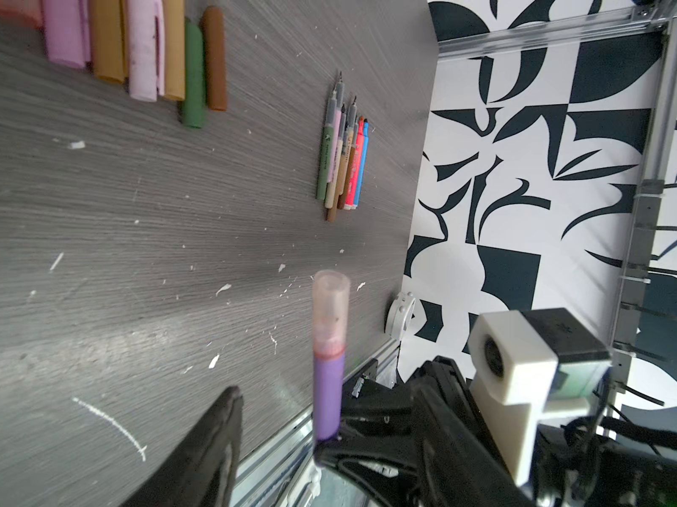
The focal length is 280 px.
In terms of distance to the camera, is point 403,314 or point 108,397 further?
point 403,314

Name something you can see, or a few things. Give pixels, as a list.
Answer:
- pale translucent cap (331, 312)

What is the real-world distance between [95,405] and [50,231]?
0.340ft

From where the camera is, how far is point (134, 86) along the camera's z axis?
0.486ft

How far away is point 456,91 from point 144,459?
2.985ft

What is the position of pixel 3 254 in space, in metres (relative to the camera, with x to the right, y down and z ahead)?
(-0.156, 0.000, 0.124)

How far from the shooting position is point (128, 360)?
18.3 cm

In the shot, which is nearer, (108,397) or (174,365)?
(108,397)

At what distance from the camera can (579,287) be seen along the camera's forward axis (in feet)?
2.162

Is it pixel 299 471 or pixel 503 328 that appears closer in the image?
pixel 503 328

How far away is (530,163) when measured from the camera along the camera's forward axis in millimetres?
696

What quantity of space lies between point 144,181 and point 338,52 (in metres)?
0.274

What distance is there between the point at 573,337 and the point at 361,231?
361mm

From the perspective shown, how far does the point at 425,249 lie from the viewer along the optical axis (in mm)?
808

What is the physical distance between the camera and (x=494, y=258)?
2.401 feet

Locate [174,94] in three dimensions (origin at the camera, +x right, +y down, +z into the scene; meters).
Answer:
(-0.101, -0.092, 0.166)

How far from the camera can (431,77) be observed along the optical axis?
0.691m

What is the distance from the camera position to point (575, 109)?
656mm
